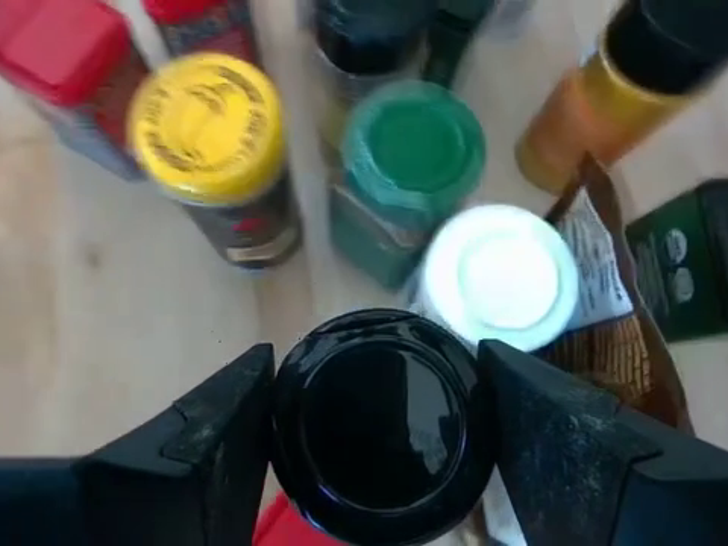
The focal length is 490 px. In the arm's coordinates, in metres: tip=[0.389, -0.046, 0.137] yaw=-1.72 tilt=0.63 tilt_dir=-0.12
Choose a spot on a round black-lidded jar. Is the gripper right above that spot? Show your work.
Round black-lidded jar: at (372, 425)
Going straight down, the gripper lands at: (373, 362)
Error right in the picture ≈ -0.002 m
Error up in the picture ≈ -0.013 m
Picture right, in the arm's axes = (cos(yaw), sin(yaw)) = (cos(-1.72), sin(-1.72)) = (-0.149, -0.989)
Picture up, in the arm's axes = (-sin(yaw), cos(yaw)) = (0.989, -0.149)
Move = error right · picture right + error up · picture up = -0.002 · (-0.149, -0.989) + (-0.013) · (0.989, -0.149) = (-0.013, 0.004) m
Target = tip + move = (0.389, -0.046) + (-0.013, 0.004) = (0.376, -0.042) m
Distance to move = √((-0.013)² + 0.004²) = 0.014 m
Lined up (within 0.02 m)? 0.014 < 0.02, so yes
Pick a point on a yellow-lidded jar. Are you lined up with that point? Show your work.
Yellow-lidded jar: at (207, 129)
Going straight down, the gripper lands at: (373, 362)
Error right in the picture ≈ -0.049 m
Error up in the picture ≈ 0.077 m
Picture right, in the arm's axes = (cos(yaw), sin(yaw)) = (cos(-1.72), sin(-1.72)) = (-0.149, -0.989)
Picture up, in the arm's axes = (-sin(yaw), cos(yaw)) = (0.989, -0.149)
Move = error right · picture right + error up · picture up = -0.049 · (-0.149, -0.989) + 0.077 · (0.989, -0.149) = (0.083, 0.037) m
Target = tip + move = (0.389, -0.046) + (0.083, 0.037) = (0.472, -0.009) m
Distance to move = √(0.083² + 0.037²) = 0.091 m
Lined up (within 0.02 m)? 0.091 ≥ 0.02, so no
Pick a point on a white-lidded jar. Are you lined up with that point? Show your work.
White-lidded jar: at (493, 279)
Going straight down, the gripper lands at: (373, 362)
Error right in the picture ≈ 0.038 m
Error up in the picture ≈ 0.028 m
Picture right, in the arm's axes = (cos(yaw), sin(yaw)) = (cos(-1.72), sin(-1.72)) = (-0.149, -0.989)
Picture up, in the arm's axes = (-sin(yaw), cos(yaw)) = (0.989, -0.149)
Move = error right · picture right + error up · picture up = 0.038 · (-0.149, -0.989) + 0.028 · (0.989, -0.149) = (0.022, -0.042) m
Target = tip + move = (0.389, -0.046) + (0.022, -0.042) = (0.411, -0.088) m
Distance to move = √(0.022² + (-0.042)²) = 0.047 m
Lined up (within 0.02 m)? 0.047 ≥ 0.02, so no
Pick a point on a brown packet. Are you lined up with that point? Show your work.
Brown packet: at (605, 296)
Going straight down, the gripper lands at: (373, 362)
Error right in the picture ≈ 0.075 m
Error up in the picture ≈ 0.023 m
Picture right, in the arm's axes = (cos(yaw), sin(yaw)) = (cos(-1.72), sin(-1.72)) = (-0.149, -0.989)
Picture up, in the arm's axes = (-sin(yaw), cos(yaw)) = (0.989, -0.149)
Move = error right · picture right + error up · picture up = 0.075 · (-0.149, -0.989) + 0.023 · (0.989, -0.149) = (0.012, -0.078) m
Target = tip + move = (0.389, -0.046) + (0.012, -0.078) = (0.401, -0.124) m
Distance to move = √(0.012² + (-0.078)²) = 0.079 m
Lined up (within 0.02 m)? 0.079 ≥ 0.02, so no
